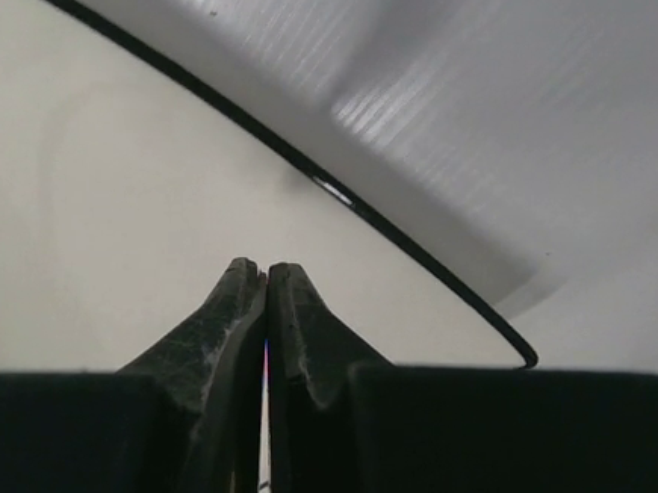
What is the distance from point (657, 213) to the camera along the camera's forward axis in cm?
19.0

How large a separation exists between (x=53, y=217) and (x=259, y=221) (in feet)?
0.238

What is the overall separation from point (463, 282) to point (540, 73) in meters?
0.077

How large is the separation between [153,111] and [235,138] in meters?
0.025

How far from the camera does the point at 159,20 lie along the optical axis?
15.1 cm

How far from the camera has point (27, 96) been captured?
0.168m

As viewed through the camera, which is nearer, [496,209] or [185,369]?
[185,369]

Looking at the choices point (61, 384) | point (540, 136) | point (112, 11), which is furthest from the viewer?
point (540, 136)

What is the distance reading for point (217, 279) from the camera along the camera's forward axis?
21.4 cm

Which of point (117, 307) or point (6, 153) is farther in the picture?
point (117, 307)

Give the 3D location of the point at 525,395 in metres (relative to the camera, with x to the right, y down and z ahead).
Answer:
(0.011, 0.008, 0.035)

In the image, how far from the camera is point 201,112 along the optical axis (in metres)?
0.169

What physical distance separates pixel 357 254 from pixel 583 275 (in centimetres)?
7.6

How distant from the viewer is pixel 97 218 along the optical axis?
0.649 feet

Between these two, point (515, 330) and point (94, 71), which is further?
point (515, 330)

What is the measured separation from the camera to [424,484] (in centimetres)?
3.1

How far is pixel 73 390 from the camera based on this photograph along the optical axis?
0.107ft

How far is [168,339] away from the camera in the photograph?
0.310ft

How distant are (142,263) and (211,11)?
0.099 metres

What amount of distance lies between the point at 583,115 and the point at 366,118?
0.059 meters

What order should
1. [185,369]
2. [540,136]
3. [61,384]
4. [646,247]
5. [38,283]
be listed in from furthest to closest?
[38,283] > [646,247] > [540,136] > [185,369] > [61,384]

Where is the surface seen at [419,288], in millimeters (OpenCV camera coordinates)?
(31, 14, 211)

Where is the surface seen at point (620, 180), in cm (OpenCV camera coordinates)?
(8.7, -2.0, 18.3)
